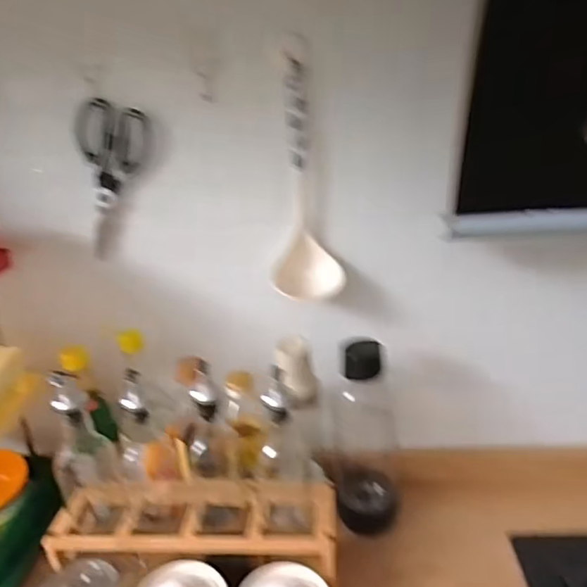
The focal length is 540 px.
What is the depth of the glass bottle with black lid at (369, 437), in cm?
69.0
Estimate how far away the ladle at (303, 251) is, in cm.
64.3
